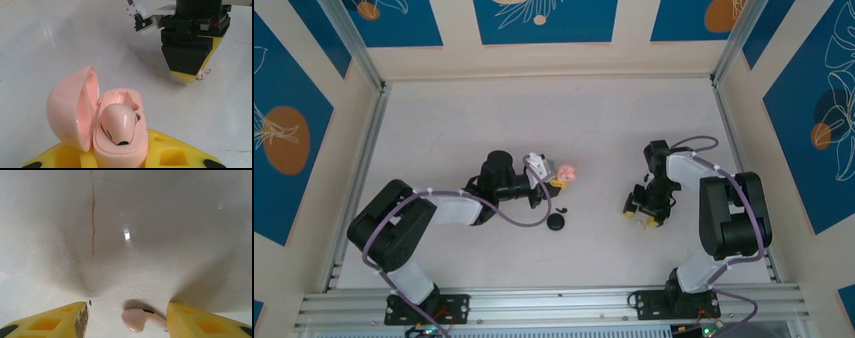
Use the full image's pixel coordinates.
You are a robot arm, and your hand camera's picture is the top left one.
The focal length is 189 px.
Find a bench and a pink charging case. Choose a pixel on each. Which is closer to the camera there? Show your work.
Bench: pixel (38, 37), depth ≈ 40.8 cm
Pink charging case: pixel (120, 162), depth ≈ 6.1 cm
Depths: 6.1 < 40.8
Closer: pink charging case
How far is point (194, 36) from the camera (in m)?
0.23
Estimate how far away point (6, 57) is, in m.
0.36
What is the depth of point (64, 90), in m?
0.07
